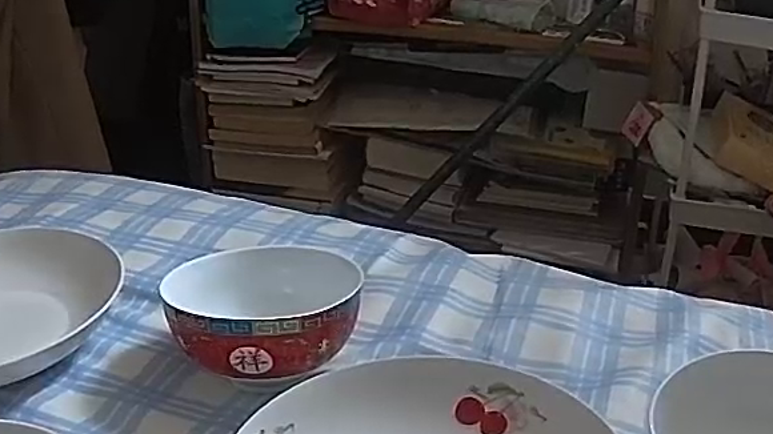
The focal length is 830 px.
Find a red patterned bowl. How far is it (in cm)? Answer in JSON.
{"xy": [287, 322], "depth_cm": 39.4}
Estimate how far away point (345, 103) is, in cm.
122.8
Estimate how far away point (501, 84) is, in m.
1.221
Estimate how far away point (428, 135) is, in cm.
119.5
